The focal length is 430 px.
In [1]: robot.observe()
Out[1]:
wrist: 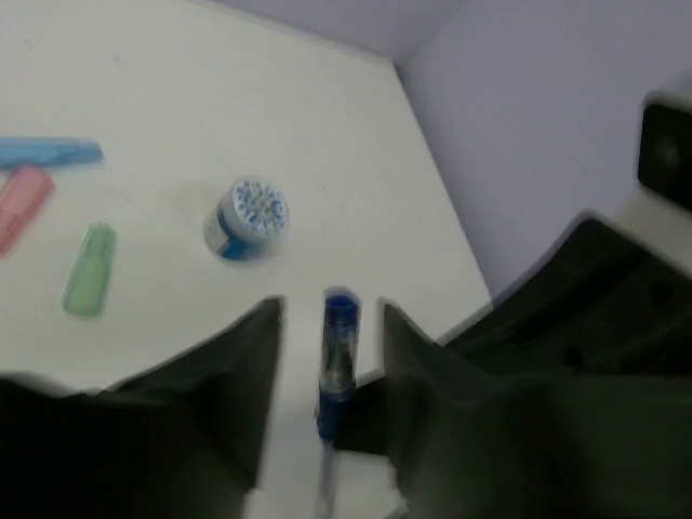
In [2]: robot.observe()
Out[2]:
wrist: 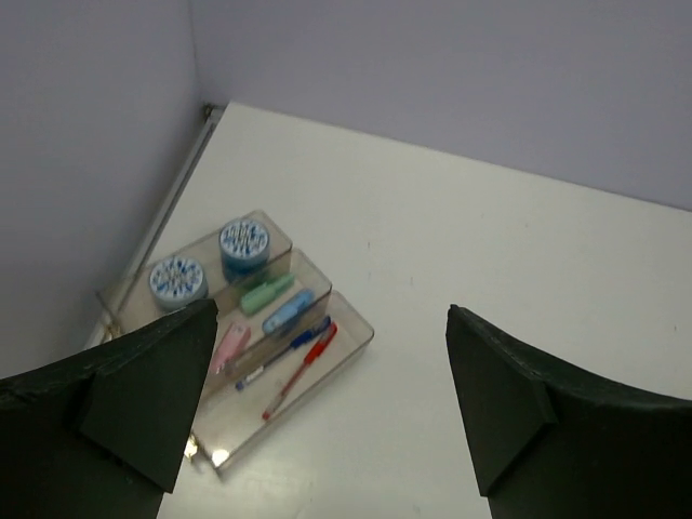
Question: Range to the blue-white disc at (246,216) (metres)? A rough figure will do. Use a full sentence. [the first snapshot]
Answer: Judging by eye, the blue-white disc at (246,216) is 0.40 meters from the camera.

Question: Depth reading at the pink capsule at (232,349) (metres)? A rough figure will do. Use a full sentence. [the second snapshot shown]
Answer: Relative to the camera, the pink capsule at (232,349) sits at a depth of 0.52 meters.

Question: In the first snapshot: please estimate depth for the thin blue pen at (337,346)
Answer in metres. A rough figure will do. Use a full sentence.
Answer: The range from the camera to the thin blue pen at (337,346) is 0.11 meters.

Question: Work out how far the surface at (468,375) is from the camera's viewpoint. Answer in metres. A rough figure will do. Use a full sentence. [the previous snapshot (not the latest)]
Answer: The distance from the camera to the surface at (468,375) is 0.08 meters.

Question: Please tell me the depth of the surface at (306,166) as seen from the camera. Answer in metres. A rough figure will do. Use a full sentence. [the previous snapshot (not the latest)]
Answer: The distance from the camera to the surface at (306,166) is 0.58 meters.

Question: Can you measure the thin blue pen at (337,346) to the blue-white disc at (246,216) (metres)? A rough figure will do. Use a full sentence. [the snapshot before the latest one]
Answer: As the crow flies, the thin blue pen at (337,346) to the blue-white disc at (246,216) is 0.31 meters.

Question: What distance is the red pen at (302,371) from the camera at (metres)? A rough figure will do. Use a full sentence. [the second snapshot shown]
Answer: Along the camera's viewing axis, the red pen at (302,371) is 0.52 meters out.

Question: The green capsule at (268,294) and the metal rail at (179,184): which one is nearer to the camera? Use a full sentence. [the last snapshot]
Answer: Between the green capsule at (268,294) and the metal rail at (179,184), the one closer to the camera is the green capsule.

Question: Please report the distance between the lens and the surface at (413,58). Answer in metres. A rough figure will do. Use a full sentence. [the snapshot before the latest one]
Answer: In camera coordinates, the surface at (413,58) has a depth of 0.86 meters.

